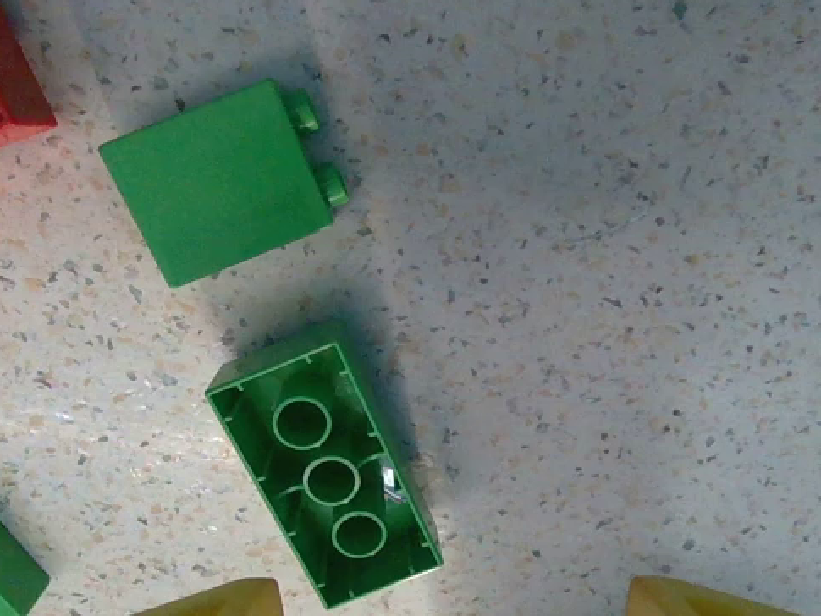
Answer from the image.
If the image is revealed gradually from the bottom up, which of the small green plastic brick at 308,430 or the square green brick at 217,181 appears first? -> The small green plastic brick.
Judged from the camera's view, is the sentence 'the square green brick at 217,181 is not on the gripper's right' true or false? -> True.
